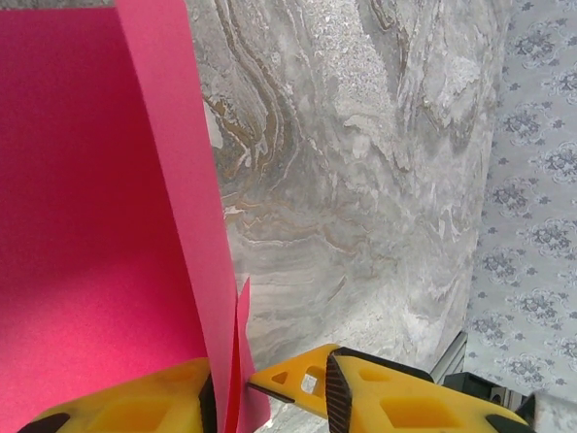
[request] Please state the horizontal and vertical adjustment that aligns the gripper's axis with the sheet at (73,194). Report lengths in cm.
[reply] left 5 cm, up 4 cm
[request] Tool tip moves 1 cm along its heading. Still short of the sheet at (73,194) afterwards?
[reply] yes
